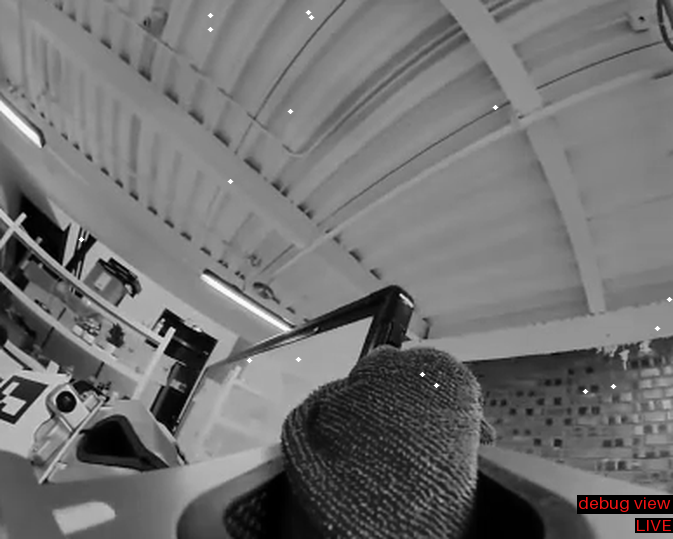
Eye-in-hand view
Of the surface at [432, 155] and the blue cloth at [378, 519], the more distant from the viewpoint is the surface at [432, 155].
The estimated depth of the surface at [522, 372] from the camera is 115.2 centimetres.
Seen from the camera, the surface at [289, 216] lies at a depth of 167.7 centimetres.
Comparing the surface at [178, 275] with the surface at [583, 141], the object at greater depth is the surface at [178, 275].
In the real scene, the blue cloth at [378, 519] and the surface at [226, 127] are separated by 178.9 centimetres, point to point.
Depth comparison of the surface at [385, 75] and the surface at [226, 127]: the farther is the surface at [226, 127].
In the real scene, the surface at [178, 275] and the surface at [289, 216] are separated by 181.4 centimetres, point to point.
